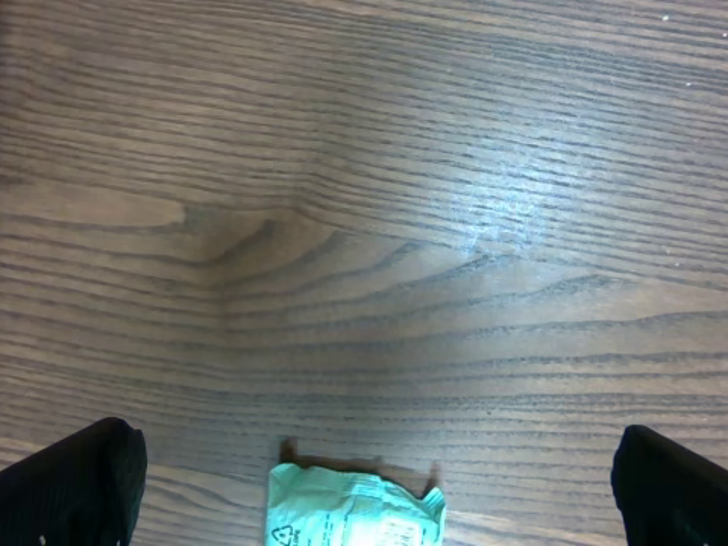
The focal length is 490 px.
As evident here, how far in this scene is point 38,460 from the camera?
0.243 feet

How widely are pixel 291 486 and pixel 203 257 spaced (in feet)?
0.353

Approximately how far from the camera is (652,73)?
0.200m

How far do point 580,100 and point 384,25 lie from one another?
87mm

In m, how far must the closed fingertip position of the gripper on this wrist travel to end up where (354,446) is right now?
0.138

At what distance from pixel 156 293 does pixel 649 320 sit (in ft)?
0.715

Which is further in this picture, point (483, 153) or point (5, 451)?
point (5, 451)

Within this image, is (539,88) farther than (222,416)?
No

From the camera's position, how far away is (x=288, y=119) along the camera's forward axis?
0.687 ft

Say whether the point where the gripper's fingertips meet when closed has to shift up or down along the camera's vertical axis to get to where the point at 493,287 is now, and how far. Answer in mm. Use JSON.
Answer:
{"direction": "up", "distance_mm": 28}

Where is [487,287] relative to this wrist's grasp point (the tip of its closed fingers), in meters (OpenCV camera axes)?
(0.053, -0.028, 0.119)

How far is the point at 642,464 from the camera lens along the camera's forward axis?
0.085 metres

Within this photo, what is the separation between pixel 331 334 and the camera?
21.9cm

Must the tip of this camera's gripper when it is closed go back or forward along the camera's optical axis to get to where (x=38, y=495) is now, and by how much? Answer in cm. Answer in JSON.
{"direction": "back", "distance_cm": 2.5}

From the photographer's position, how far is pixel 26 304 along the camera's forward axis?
0.736 ft

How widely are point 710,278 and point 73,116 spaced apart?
11.19 inches

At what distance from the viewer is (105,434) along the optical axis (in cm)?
8.8

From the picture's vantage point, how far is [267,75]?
0.208 m

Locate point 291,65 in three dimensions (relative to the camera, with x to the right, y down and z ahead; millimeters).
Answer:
(-30, -87, 207)

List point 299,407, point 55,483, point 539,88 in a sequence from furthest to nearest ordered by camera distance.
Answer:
point 299,407, point 539,88, point 55,483

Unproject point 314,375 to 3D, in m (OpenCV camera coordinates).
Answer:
(-0.022, 0.046, 0.222)

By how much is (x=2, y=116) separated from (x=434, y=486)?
253 mm

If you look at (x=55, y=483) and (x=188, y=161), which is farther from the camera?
(x=188, y=161)

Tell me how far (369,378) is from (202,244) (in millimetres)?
94

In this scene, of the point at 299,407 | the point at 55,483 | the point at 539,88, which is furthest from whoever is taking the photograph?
the point at 299,407

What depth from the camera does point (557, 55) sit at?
20.1 cm

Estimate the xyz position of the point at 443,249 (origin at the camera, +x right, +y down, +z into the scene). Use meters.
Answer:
(0.034, -0.010, 0.213)
